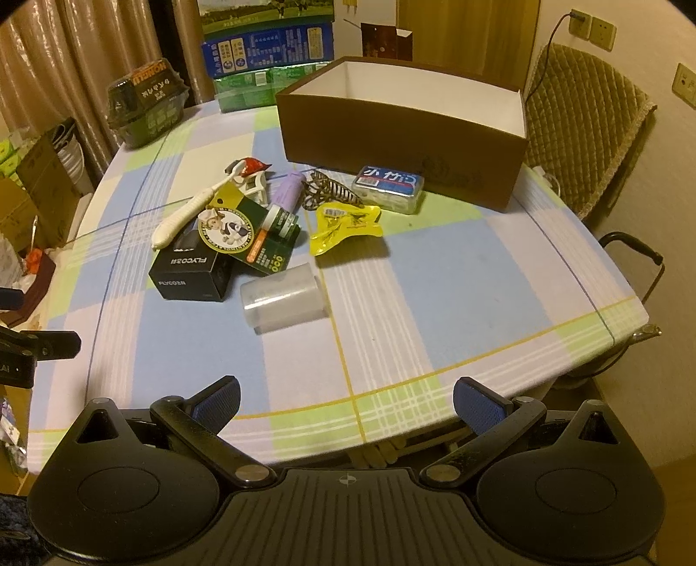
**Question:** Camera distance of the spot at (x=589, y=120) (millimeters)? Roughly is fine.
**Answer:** ~591 millimeters

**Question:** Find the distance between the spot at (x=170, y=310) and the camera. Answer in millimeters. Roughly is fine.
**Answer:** ~323 millimeters

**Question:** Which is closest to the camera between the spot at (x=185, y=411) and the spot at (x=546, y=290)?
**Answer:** the spot at (x=185, y=411)

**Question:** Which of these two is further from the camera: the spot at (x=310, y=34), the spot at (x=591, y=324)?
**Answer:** the spot at (x=310, y=34)

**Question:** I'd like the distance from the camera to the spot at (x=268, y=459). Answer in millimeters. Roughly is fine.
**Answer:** ~234 millimeters

